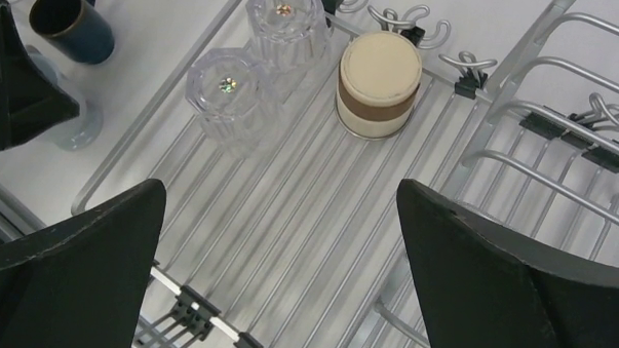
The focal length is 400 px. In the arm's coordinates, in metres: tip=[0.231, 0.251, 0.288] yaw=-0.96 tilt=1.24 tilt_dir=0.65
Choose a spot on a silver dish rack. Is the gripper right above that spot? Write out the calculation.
Silver dish rack: pixel (282, 273)
Where the gripper would land: (314, 250)
Error right in the picture ≈ -0.032 m
Error up in the picture ≈ -0.021 m
Picture right, in the arm's axes = (cos(yaw), sin(yaw)) = (cos(-0.96), sin(-0.96)) = (0.574, -0.819)
Picture up, in the arm's axes = (-sin(yaw), cos(yaw)) = (0.819, 0.574)
Move = error right · picture right + error up · picture up = -0.032 · (0.574, -0.819) + (-0.021) · (0.819, 0.574) = (-0.036, 0.014) m
New position = tip + move = (0.231, 0.251) + (-0.036, 0.014) = (0.195, 0.265) m
Length of the move = √((-0.036)² + 0.014²) = 0.039 m
Lined up (within 0.02 m)? 0.039 ≥ 0.02, so no
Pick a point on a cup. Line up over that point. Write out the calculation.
Cup: pixel (230, 90)
Where the gripper would land: (314, 250)
Error right in the picture ≈ -0.060 m
Error up in the picture ≈ 0.114 m
Picture right, in the arm's axes = (cos(yaw), sin(yaw)) = (cos(-0.96), sin(-0.96)) = (0.574, -0.819)
Picture up, in the arm's axes = (-sin(yaw), cos(yaw)) = (0.819, 0.574)
Move = error right · picture right + error up · picture up = -0.060 · (0.574, -0.819) + 0.114 · (0.819, 0.574) = (0.059, 0.115) m
New position = tip + move = (0.231, 0.251) + (0.059, 0.115) = (0.290, 0.366) m
Length of the move = √(0.059² + 0.115²) = 0.129 m
Already lined up (within 0.02 m)? 0.129 ≥ 0.02, so no
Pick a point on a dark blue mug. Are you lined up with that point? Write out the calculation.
Dark blue mug: pixel (63, 16)
Where the gripper would land: (314, 250)
Error right in the picture ≈ -0.285 m
Error up in the picture ≈ 0.258 m
Picture right, in the arm's axes = (cos(yaw), sin(yaw)) = (cos(-0.96), sin(-0.96)) = (0.574, -0.819)
Picture up, in the arm's axes = (-sin(yaw), cos(yaw)) = (0.819, 0.574)
Move = error right · picture right + error up · picture up = -0.285 · (0.574, -0.819) + 0.258 · (0.819, 0.574) = (0.048, 0.382) m
New position = tip + move = (0.231, 0.251) + (0.048, 0.382) = (0.279, 0.633) m
Length of the move = √(0.048² + 0.382²) = 0.385 m
Lined up (within 0.02 m)? 0.385 ≥ 0.02, so no
